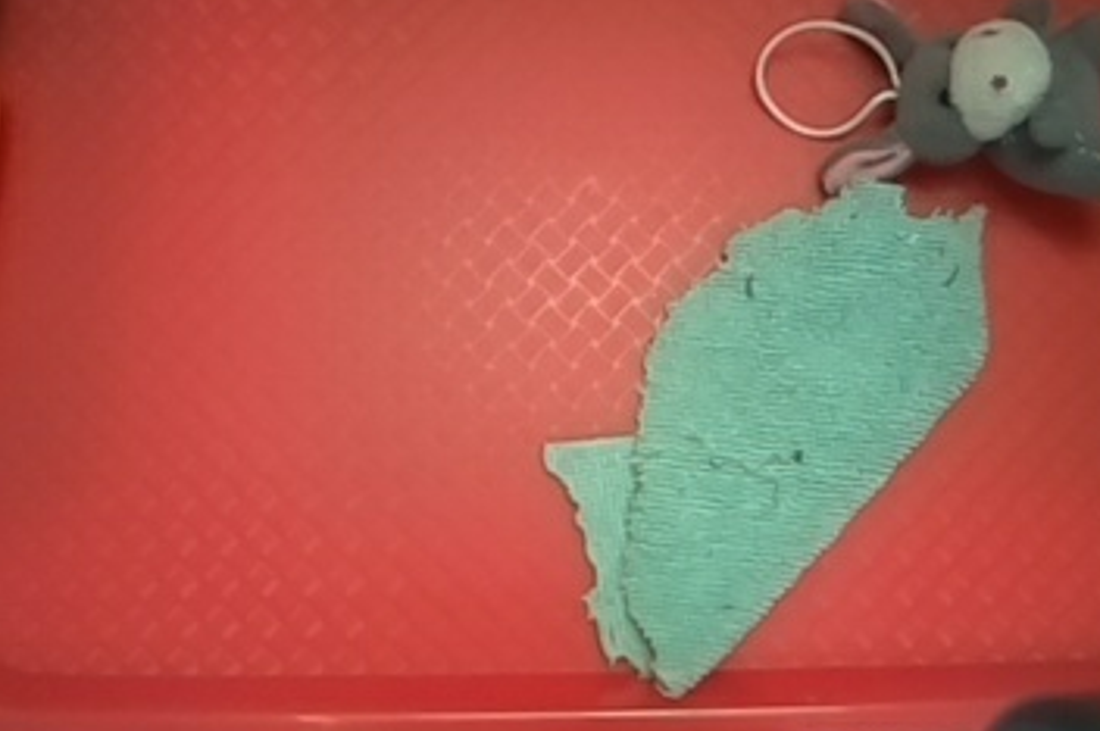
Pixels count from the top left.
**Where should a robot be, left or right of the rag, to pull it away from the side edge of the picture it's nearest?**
left

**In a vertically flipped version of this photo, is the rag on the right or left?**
right

